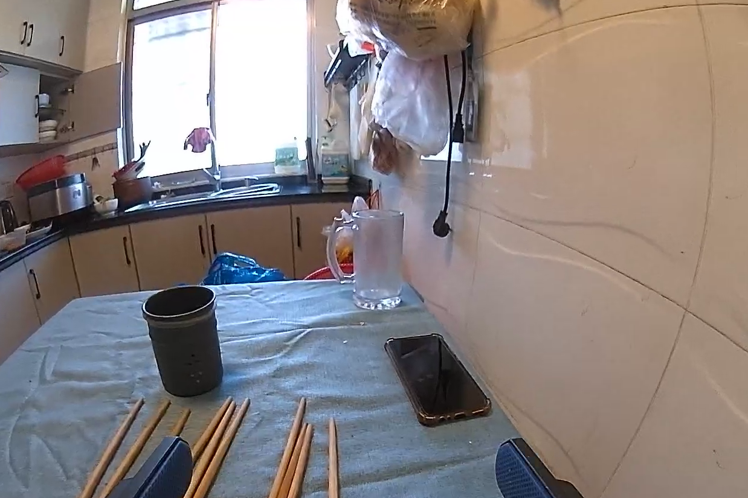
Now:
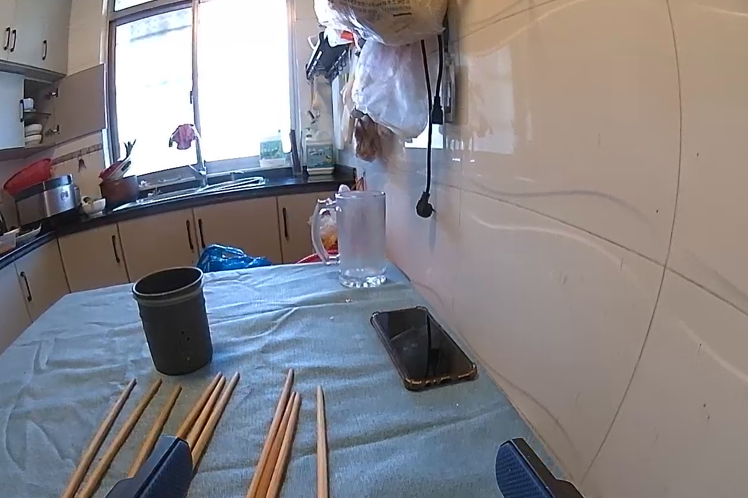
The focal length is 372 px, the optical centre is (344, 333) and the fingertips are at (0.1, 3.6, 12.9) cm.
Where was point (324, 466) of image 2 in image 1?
out of view
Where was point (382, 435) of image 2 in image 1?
[394, 473]
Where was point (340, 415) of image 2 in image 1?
[352, 450]
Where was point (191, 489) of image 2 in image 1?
out of view
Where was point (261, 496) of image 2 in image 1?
out of view
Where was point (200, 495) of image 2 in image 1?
out of view
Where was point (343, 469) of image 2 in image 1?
out of view
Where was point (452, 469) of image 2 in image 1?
out of view
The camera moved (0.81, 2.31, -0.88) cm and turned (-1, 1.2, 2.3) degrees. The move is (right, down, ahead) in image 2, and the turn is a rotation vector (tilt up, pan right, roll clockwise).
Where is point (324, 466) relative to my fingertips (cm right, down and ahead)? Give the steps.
Same point in image 1: out of view, so can't triangulate
Depth ≈ 26.7 cm
Right of the camera ≈ -1.5 cm
Down from the camera ≈ 10.0 cm
From the fingertips = (right, down, depth) - fingertips = (-1.5, 10.0, 26.7) - (0.1, 3.6, 12.9) = (-1.6, 6.4, 13.8) cm
Would the fingertips close on that exact spot? no
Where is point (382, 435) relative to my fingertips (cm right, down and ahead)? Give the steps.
Same point in image 1: (394, 473)
Lens distortion: too large to triangulate
Depth ≈ 30.2 cm
Right of the camera ≈ 3.2 cm
Down from the camera ≈ 8.5 cm
From the fingertips = (right, down, depth) - fingertips = (3.2, 8.5, 30.2) - (0.1, 3.6, 12.9) = (3.1, 4.9, 17.3) cm
Would the fingertips close on that exact spot? no
